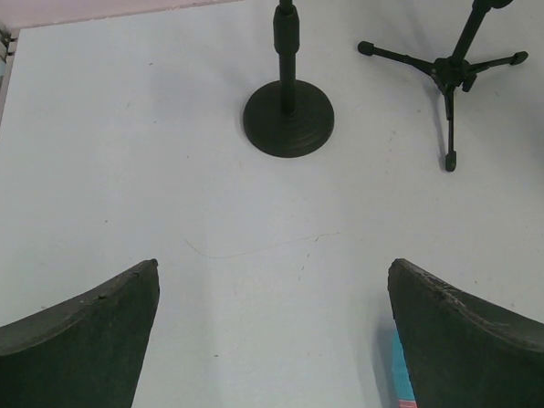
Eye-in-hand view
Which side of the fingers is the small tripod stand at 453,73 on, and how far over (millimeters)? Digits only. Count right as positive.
212

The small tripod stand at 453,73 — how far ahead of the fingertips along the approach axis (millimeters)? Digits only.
351

